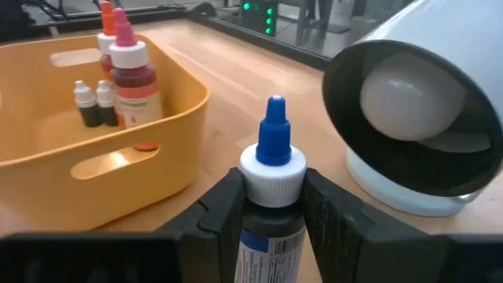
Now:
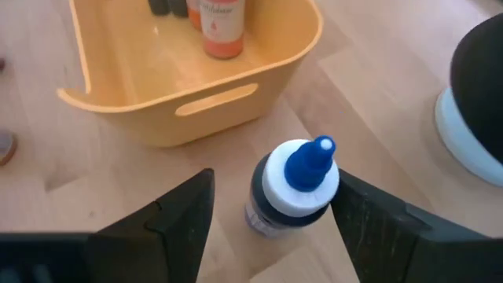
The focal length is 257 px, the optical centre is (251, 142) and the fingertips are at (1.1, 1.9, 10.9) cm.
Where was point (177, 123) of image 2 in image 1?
[77, 188]
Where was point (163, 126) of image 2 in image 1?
[62, 193]
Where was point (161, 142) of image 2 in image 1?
[66, 225]
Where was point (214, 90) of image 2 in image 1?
[110, 146]
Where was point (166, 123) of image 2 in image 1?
[63, 188]
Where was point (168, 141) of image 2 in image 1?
[75, 222]
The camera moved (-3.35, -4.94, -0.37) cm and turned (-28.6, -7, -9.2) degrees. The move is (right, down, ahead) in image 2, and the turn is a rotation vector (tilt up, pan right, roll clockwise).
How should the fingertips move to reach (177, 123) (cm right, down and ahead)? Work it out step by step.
Match in image 1: (77, 188)
Lens distortion: small
Corrected for the turn = (77, 188) rotated by (28.6, 7, 9.2) degrees = (116, 31)
Parallax in y = 31 - 123 = -92 px
Pixels from centre = 31 - 142 = -111 px
Depth = (focal length * move down - pixels from centre * move ahead) / parallax = (257 * (-4.94) - (-111) * (-0.37)) / (-92) = (-1269.58 - 41.07) / (-92) = -1310.65 / (-92) = 14.2 cm
Right of the camera = (x - centre x) * depth / focal length = (177 - 251) * 14.2 / 257 = -4.1 cm
Down from the camera = (y - centre y) * depth / focal length = (123 - 142) * 14.2 / 257 = -1.0 cm
Offset = (right, down, depth) - fingertips = (-4.1, -1.0, 14.2) - (1.1, 1.9, 10.9) = (-5.2, -2.9, 3.3) cm
Between the fingers? no
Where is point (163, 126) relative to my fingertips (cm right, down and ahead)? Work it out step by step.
Match in image 1: (62, 193)
Lens distortion: small
Corrected for the turn = (62, 193) rotated by (28.6, 7, 9.2) degrees = (103, 35)
Parallax in y = 35 - 126 = -91 px
Pixels from centre = 35 - 142 = -107 px
Depth = (focal length * move down - pixels from centre * move ahead) / parallax = (257 * (-4.94) - (-107) * (-0.37)) / (-91) = (-1269.58 - 39.59) / (-91) = -1309.17 / (-91) = 14.4 cm
Right of the camera = (x - centre x) * depth / focal length = (163 - 251) * 14.4 / 257 = -4.9 cm
Down from the camera = (y - centre y) * depth / focal length = (126 - 142) * 14.4 / 257 = -0.9 cm
Offset = (right, down, depth) - fingertips = (-4.9, -0.9, 14.4) - (1.1, 1.9, 10.9) = (-6.0, -2.8, 3.5) cm
Between the fingers? no
